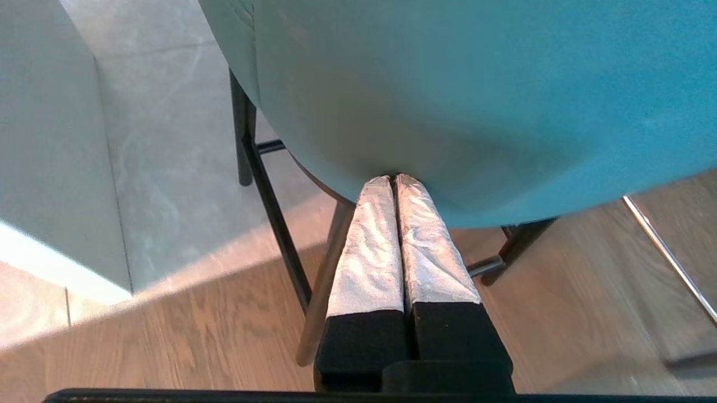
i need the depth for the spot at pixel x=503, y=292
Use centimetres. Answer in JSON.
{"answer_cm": 78.4}
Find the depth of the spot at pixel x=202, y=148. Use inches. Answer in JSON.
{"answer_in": 32.2}
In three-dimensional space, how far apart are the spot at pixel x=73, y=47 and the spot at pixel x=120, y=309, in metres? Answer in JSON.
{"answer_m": 0.550}
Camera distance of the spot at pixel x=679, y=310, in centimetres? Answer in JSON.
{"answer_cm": 82.4}
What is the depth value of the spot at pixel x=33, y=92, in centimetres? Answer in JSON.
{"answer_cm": 50.2}
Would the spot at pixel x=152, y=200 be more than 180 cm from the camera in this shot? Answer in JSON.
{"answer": false}
